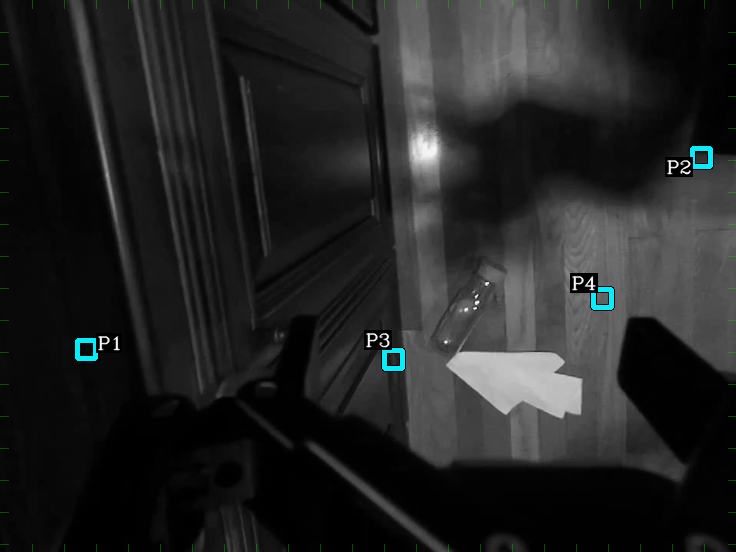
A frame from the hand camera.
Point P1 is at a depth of 26.2 cm.
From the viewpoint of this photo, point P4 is 99.5 cm away.
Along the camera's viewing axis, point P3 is 92.7 cm out.
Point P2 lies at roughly 90.9 cm from the camera.
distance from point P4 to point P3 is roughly 38.8 cm
